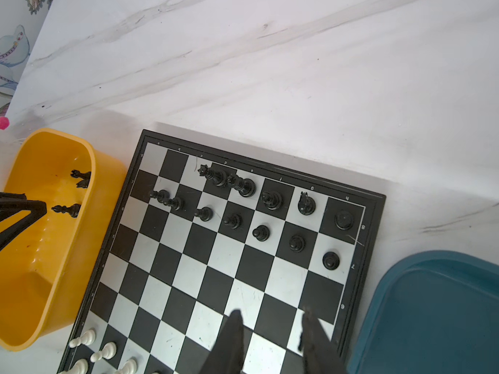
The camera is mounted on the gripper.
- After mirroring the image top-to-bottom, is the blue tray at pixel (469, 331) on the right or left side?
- right
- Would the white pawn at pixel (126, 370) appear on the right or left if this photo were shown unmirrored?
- left
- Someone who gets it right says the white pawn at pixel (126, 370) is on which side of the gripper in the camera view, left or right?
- left
